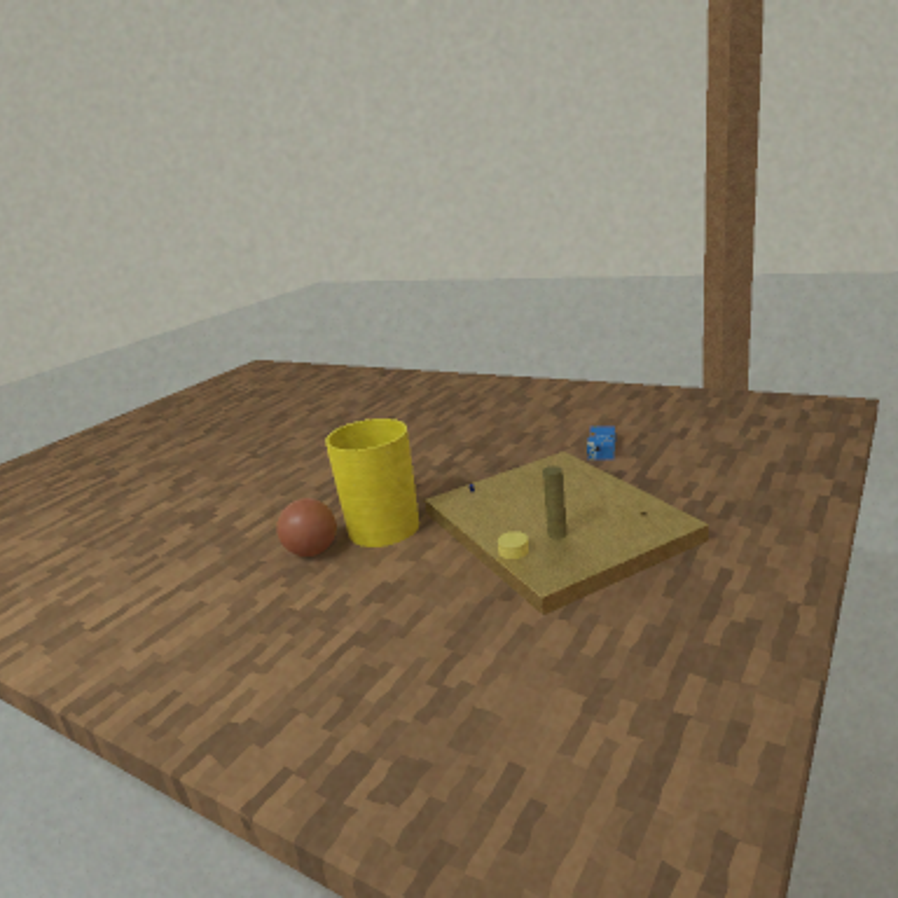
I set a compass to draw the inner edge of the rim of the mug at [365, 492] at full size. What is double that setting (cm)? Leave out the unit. 7.5
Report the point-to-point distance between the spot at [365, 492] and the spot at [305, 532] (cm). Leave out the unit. 6.7
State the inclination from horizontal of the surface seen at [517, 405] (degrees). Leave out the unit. 0
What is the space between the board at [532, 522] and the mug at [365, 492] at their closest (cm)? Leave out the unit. 1.1
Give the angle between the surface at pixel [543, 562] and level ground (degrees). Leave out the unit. 0
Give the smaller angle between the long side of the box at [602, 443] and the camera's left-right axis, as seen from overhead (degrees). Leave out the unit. 75
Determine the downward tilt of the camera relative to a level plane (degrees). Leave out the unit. 23
